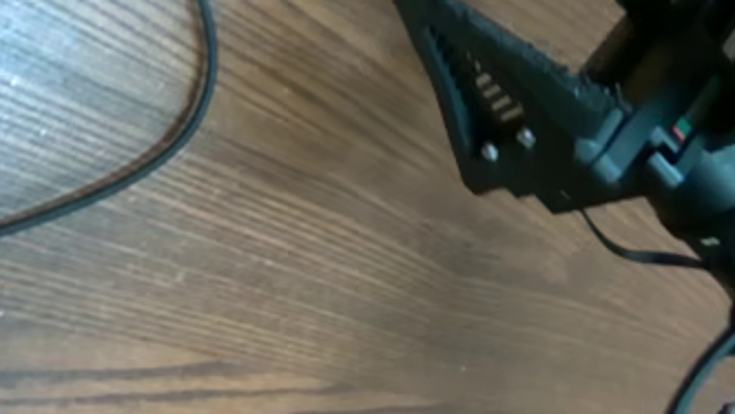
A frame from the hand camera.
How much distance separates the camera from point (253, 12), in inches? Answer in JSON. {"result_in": 11.8}
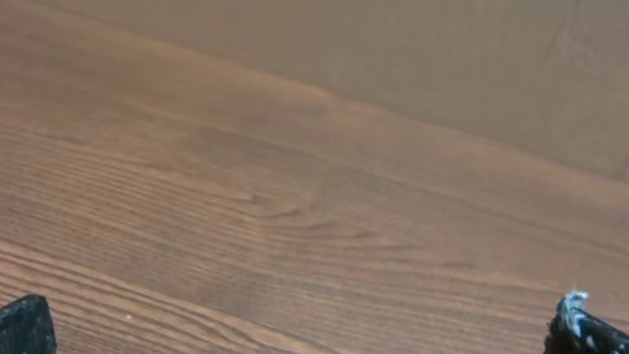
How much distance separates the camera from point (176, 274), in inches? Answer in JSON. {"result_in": 12.6}
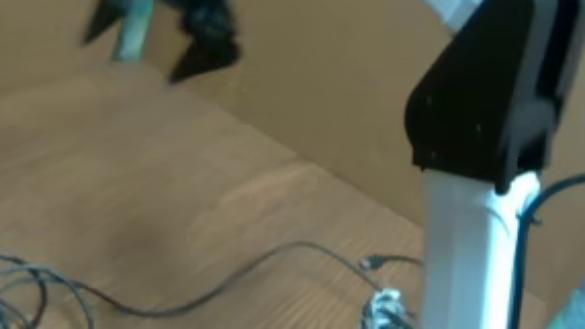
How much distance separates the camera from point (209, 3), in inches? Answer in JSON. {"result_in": 22.3}
